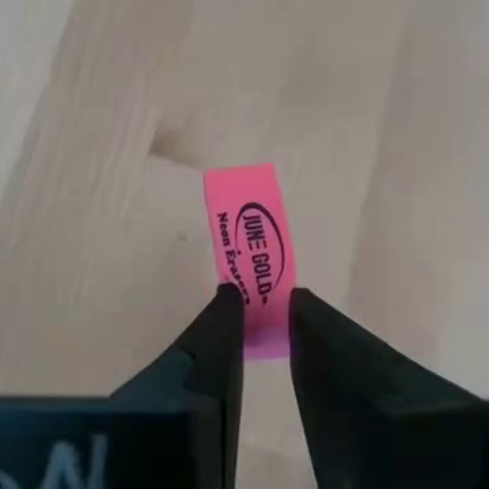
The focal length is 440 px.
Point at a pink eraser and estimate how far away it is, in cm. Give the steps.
Location: (251, 245)
Edges: (240, 168), (271, 359)
Apparent size = √((271 − 240)² + (359 − 168)²) = 193 px
Physical size ≈ 4.8 cm
Depth = focal length × physical size ÷ apparent size = 440 × 4.8 ÷ 193 = 10.9 cm
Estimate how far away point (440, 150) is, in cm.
19.9
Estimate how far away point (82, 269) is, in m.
0.161
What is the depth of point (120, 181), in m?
0.168
